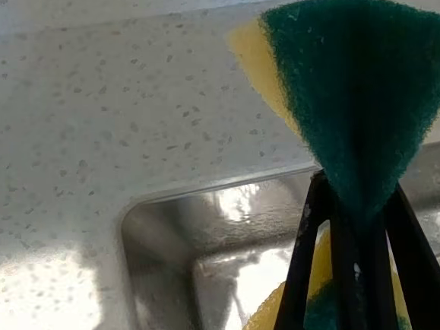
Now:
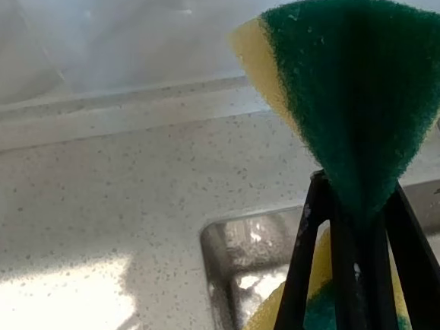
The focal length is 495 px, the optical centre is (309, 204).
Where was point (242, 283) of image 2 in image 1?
[208, 268]
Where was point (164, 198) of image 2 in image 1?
[51, 160]
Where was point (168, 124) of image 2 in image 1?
[58, 27]
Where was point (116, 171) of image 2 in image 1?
out of view
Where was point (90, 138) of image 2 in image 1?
out of view
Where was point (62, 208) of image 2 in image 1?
out of view
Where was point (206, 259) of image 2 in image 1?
[130, 266]
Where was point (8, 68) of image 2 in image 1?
out of view
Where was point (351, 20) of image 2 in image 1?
on the gripper
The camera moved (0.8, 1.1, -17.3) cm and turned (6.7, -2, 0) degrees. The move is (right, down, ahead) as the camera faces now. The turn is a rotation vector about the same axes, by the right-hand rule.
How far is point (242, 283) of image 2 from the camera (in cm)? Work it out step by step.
Same point in image 1: (208, 268)
Lens distortion: small
With the camera's turn undone = (208, 268) rotated by (-6.7, 2, 0) degrees = (224, 327)
Parallax in y = 327 − 283 = 44 px
Pixels from centre = 327 − 204 = 123 px
Depth = (focal length × move down − pixels from centre × move ahead) ÷ parallax = (495 × 1.1 − 123 × (-17.3)) ÷ 44 = (544.5 − (-2127.9)) ÷ 44 = 2672.4 ÷ 44 = 60.7 cm
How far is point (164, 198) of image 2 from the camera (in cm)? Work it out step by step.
Same point in image 1: (51, 160)
Lens distortion: small
With the camera's turn undone = (51, 160) rotated by (-6.7, 2, 0) degrees = (73, 218)
Parallax in x = 73 − 164 = -91 px
Pixels from centre = 73 − 309 = -236 px
Depth = (focal length × move right − pixels from centre × move ahead) ÷ parallax = (495 × 0.8 − (-236) × (-17.3)) ÷ (-91) = (396 − 4082.8) ÷ (-91) = -3686.8 ÷ (-91) = 40.5 cm
